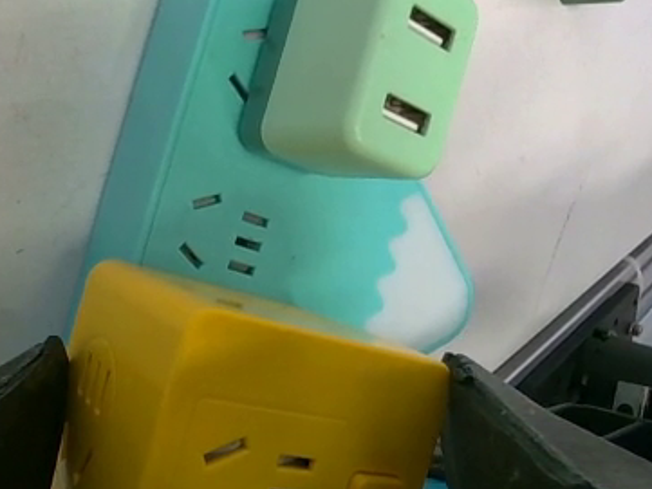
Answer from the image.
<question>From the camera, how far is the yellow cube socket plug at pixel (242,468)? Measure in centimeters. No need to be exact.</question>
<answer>11 cm</answer>
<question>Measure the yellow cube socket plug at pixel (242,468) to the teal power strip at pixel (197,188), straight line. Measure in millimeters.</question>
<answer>73 mm</answer>
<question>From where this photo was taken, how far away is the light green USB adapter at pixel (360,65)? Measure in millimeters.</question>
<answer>138 mm</answer>
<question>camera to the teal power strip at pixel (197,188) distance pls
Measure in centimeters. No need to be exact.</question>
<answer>16 cm</answer>
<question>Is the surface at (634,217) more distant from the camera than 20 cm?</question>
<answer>Yes</answer>
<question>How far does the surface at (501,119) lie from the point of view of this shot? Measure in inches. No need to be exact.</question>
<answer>14 in</answer>
